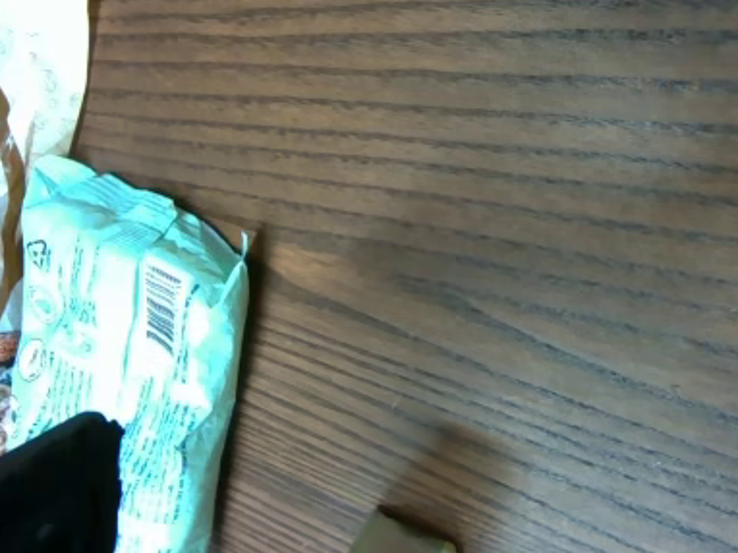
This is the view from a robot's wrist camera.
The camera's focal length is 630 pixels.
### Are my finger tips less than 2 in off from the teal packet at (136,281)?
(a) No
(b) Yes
a

